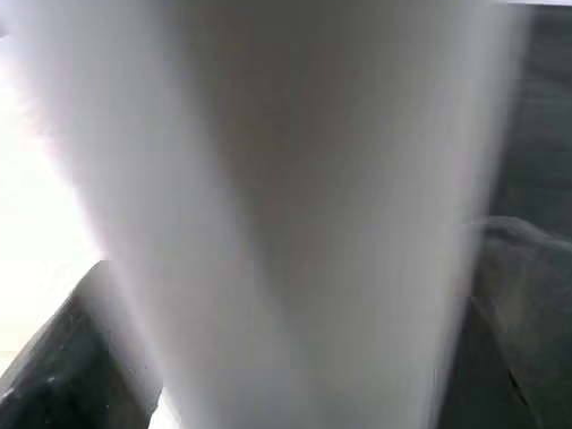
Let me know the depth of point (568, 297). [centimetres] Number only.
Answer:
6.6
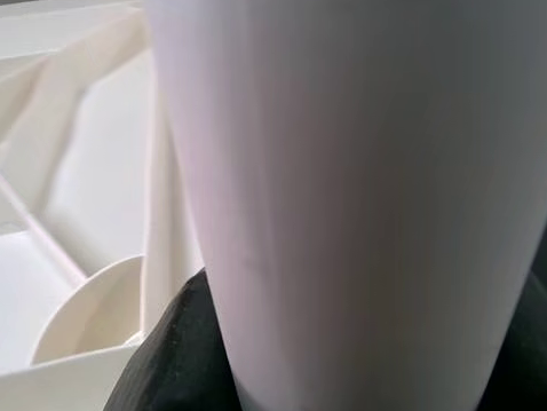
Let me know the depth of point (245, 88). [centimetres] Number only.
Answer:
4.6
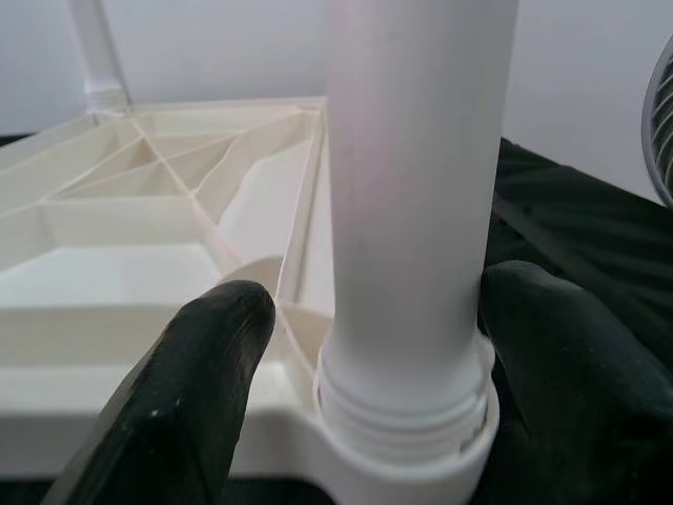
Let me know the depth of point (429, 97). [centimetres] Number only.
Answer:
7.1
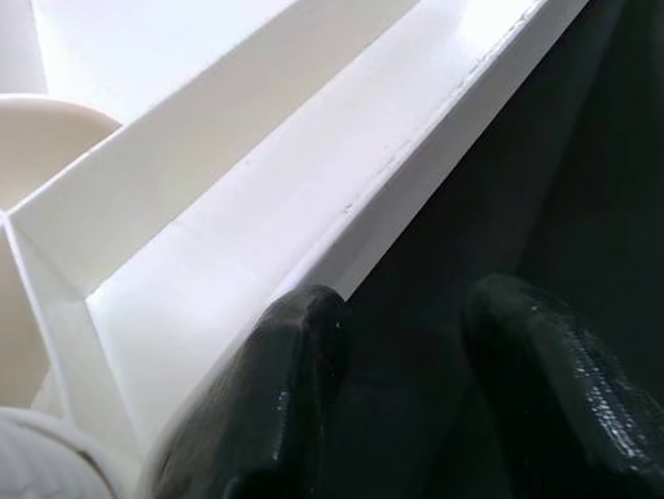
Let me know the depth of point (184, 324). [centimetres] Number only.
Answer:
13.7
